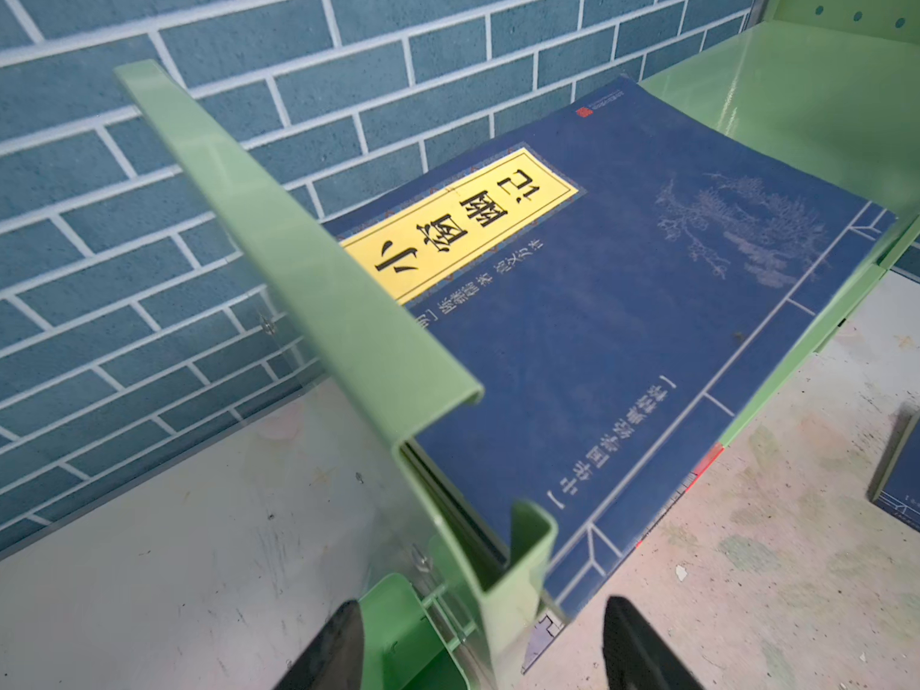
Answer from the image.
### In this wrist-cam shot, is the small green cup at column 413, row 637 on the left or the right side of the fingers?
left

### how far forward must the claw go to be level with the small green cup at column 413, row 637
around 5.9 in

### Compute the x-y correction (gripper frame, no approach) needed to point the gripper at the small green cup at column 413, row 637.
2.1 in left; 9.4 in down

